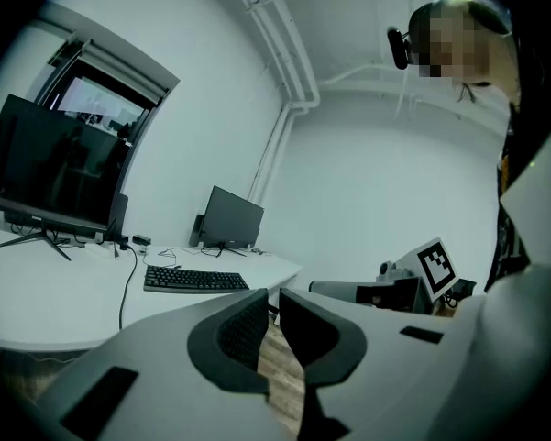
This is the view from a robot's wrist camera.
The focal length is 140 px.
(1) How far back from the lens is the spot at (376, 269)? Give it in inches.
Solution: 45.9
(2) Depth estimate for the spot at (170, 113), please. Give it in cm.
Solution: 59.4
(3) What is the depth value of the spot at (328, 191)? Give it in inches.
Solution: 58.1
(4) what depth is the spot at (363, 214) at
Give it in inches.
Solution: 51.1
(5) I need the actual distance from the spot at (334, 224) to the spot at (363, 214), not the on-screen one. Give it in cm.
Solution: 32.3
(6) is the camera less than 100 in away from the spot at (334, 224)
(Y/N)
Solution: Y
